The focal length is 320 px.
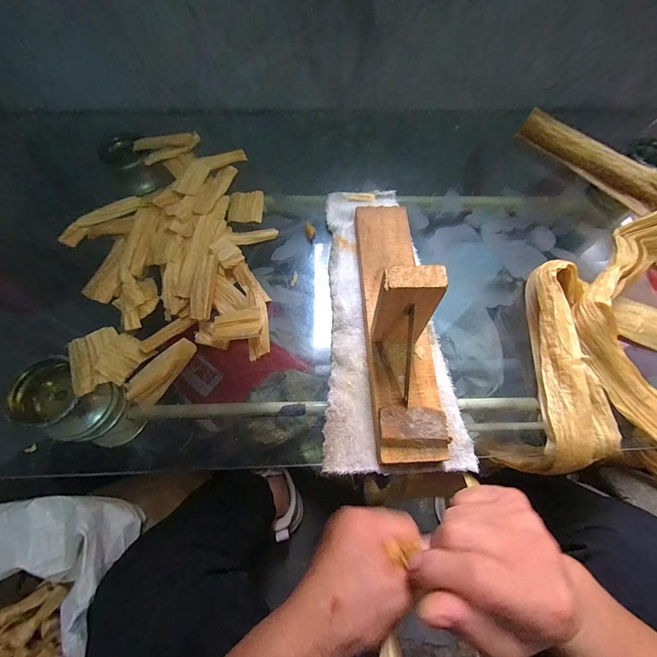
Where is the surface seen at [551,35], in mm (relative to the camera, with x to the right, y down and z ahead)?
(286, -376, 415)

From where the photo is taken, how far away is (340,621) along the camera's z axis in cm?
19.8

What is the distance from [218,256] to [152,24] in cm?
32.3

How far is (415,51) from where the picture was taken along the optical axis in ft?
1.43

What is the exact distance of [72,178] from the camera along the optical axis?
54.4cm

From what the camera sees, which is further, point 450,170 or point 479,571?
point 450,170

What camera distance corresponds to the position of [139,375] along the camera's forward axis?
31.3 cm

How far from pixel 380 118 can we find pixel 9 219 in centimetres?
57.1

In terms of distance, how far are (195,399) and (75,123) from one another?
0.47 m

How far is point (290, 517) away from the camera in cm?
58.6

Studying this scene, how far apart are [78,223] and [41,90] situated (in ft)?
0.84

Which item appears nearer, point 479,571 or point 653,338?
point 479,571

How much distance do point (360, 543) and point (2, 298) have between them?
1.864 feet

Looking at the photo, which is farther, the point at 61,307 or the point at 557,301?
the point at 61,307

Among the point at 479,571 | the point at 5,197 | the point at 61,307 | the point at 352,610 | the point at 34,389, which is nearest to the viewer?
the point at 479,571

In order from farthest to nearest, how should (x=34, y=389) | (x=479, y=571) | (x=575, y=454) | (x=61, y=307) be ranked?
(x=61, y=307), (x=34, y=389), (x=575, y=454), (x=479, y=571)

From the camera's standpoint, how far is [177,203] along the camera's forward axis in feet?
1.27

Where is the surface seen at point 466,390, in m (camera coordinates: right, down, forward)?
(0.280, 0.127, 0.657)

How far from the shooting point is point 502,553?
0.18m

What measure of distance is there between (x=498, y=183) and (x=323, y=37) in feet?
1.17

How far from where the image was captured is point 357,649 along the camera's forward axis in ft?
0.64

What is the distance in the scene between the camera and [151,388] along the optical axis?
0.31 meters

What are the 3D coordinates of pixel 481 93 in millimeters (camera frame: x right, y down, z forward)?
(225, -347, 477)
